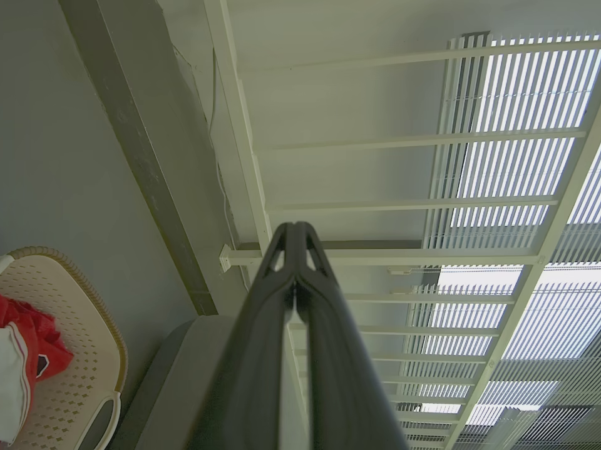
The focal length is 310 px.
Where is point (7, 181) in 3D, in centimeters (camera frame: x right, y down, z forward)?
(-40.9, -6.0, 38.7)

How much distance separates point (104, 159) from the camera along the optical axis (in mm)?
569

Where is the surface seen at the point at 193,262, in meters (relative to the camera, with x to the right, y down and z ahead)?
(-0.287, 0.101, 0.808)

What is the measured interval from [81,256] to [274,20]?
696mm

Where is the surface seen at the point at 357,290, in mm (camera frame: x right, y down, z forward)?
(209, 246, 1163)

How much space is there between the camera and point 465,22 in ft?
2.42

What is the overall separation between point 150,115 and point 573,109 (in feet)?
3.39

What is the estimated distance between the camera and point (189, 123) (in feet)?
2.54

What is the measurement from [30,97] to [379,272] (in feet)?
3.38

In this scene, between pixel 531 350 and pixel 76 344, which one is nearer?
pixel 76 344

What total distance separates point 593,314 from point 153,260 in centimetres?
157.9

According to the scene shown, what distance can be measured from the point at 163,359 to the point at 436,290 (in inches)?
33.86

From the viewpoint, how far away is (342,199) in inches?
42.95

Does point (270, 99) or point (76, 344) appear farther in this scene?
point (270, 99)

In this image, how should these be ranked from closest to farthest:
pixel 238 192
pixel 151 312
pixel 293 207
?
1. pixel 151 312
2. pixel 293 207
3. pixel 238 192

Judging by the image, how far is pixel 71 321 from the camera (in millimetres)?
411

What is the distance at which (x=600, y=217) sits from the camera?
1.02 metres

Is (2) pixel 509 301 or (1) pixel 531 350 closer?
(2) pixel 509 301

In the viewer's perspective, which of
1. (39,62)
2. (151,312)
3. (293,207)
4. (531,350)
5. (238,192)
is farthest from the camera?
(531,350)

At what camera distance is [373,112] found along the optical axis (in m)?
0.90

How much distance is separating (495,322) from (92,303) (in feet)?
3.96

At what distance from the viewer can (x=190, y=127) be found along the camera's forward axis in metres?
0.78

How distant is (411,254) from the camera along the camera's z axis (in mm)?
936
